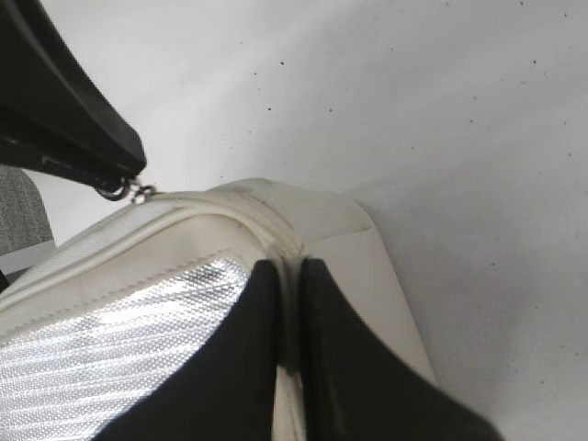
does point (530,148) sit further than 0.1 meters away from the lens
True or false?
true
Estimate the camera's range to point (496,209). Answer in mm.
221 millimeters
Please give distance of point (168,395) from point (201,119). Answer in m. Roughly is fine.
0.24 meters
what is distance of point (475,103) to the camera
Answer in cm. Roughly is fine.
22 centimeters
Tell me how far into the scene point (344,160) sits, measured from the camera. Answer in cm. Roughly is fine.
25 centimeters
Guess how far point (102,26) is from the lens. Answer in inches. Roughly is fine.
12 inches
